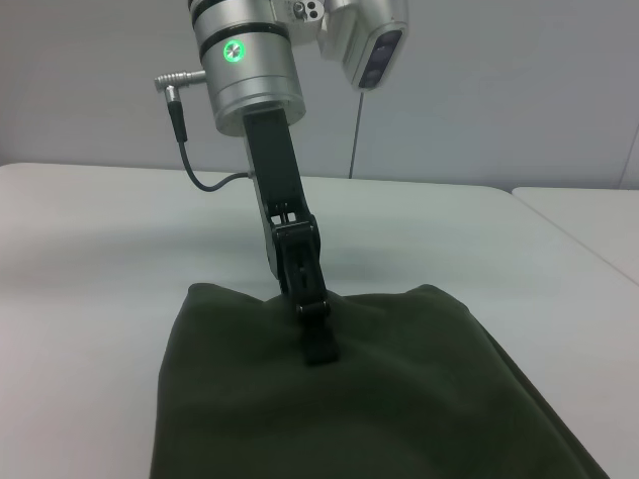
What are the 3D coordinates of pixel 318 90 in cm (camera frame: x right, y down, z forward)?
(-0.1, -17.3, 71.2)

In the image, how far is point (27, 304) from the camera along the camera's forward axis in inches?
16.42

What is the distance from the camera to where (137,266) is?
1.595 feet

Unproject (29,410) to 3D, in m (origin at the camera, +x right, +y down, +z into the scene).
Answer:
(-0.152, 0.090, 0.325)

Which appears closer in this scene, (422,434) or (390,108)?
(422,434)

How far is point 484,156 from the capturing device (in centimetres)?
80.0

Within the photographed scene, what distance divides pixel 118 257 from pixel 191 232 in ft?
0.26

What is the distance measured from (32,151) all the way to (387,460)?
54.3 cm

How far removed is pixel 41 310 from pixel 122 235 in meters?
0.13

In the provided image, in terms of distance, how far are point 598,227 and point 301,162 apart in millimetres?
350

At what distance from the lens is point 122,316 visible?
0.42m

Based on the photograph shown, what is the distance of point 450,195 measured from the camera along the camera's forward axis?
746 millimetres

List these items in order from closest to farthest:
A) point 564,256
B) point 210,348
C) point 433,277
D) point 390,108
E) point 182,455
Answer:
point 182,455, point 210,348, point 433,277, point 564,256, point 390,108

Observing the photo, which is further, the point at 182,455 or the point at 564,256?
the point at 564,256

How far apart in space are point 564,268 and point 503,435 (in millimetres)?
314

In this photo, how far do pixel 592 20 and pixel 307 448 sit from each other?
67.9 cm

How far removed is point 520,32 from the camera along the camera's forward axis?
738 millimetres

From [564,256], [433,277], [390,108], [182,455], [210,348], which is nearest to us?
[182,455]

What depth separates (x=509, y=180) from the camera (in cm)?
82.5

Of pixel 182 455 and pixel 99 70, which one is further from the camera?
pixel 99 70

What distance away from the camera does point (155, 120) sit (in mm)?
680

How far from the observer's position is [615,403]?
1.276 ft

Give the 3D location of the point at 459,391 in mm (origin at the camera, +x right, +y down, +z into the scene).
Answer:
(79, 86, 345)
